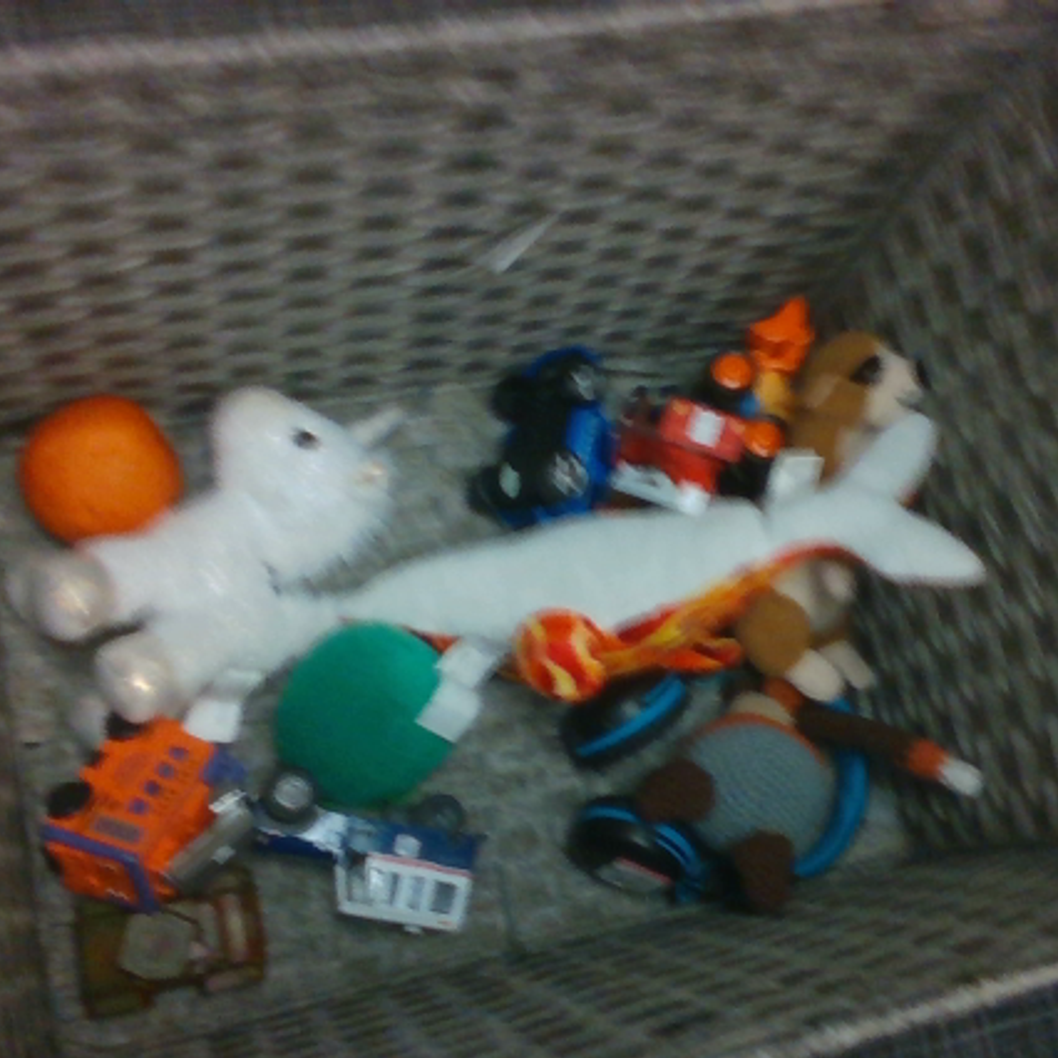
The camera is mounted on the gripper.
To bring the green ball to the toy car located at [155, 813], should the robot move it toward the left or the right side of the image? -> left
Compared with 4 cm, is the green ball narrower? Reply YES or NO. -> NO
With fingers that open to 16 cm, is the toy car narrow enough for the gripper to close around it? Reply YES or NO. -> YES
